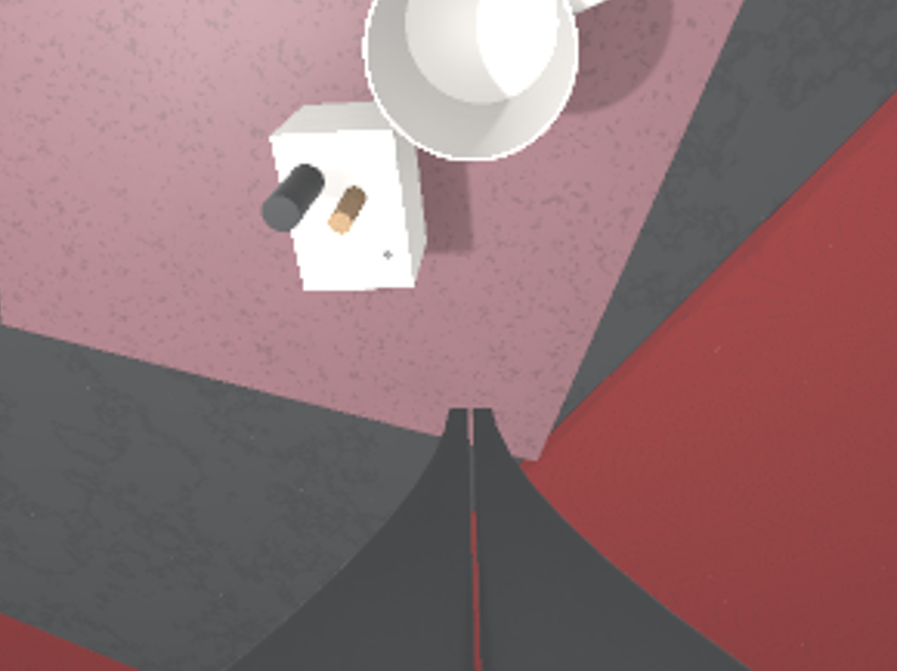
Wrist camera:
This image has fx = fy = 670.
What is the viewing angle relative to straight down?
About 35 deg.
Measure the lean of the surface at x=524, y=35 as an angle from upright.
About 90 deg.
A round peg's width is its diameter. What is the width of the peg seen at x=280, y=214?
About 1.9 cm.
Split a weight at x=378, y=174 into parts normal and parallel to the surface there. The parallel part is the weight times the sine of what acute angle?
About 2 deg.
